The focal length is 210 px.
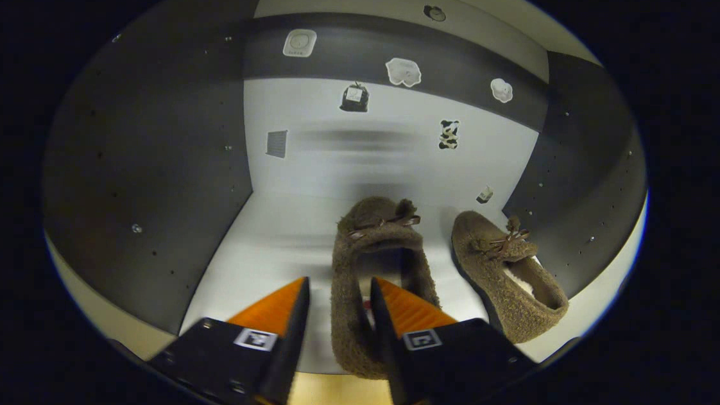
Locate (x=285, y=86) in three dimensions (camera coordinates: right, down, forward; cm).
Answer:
(-8.6, -15.7, 19.6)

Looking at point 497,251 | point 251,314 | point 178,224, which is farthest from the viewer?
point 497,251

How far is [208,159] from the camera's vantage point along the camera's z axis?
16.2 centimetres

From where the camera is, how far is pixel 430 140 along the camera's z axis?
0.260m

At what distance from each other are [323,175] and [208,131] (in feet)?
0.566

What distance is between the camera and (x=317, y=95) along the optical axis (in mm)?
210

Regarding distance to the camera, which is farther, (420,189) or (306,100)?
(420,189)

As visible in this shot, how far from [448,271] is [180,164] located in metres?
0.327

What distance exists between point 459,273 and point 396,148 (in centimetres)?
21.2

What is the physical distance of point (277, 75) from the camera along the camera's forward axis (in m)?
0.185

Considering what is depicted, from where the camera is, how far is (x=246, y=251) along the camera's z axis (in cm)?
20.3

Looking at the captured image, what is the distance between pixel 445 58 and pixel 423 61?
3.2 cm

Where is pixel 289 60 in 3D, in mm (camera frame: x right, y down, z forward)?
(-78, -188, 173)

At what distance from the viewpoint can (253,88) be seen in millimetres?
191

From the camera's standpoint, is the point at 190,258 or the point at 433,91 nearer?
the point at 190,258

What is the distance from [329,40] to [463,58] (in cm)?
17.0

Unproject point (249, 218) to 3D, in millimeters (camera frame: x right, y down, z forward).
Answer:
(-147, 26, 244)

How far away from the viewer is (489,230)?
0.684 ft

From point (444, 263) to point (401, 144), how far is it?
19.2cm

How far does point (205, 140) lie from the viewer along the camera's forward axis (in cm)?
14.8

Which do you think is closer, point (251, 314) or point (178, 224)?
point (251, 314)

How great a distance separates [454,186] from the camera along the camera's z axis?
318mm

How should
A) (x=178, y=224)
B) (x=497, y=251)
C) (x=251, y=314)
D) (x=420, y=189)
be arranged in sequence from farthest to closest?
(x=420, y=189) > (x=497, y=251) > (x=178, y=224) > (x=251, y=314)
